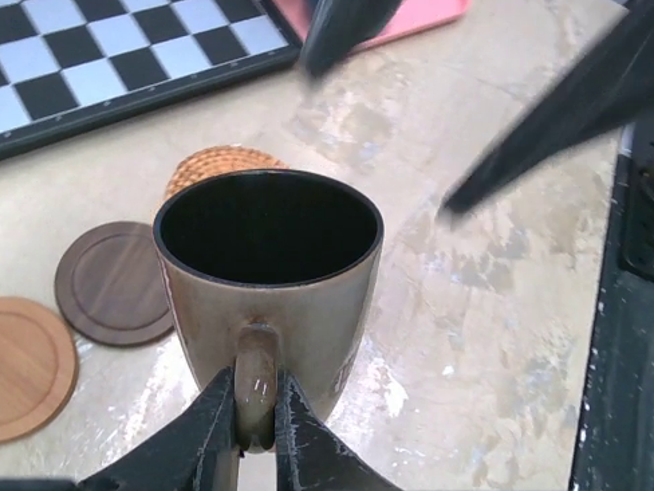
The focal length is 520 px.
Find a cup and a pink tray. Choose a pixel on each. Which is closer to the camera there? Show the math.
Cup: at (271, 252), depth ≈ 19.0 cm
Pink tray: at (437, 2), depth ≈ 52.3 cm
Compare the depths: 19.0 < 52.3
Answer: cup
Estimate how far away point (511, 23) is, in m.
0.54
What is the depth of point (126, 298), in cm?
34.2
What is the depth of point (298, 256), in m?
0.19
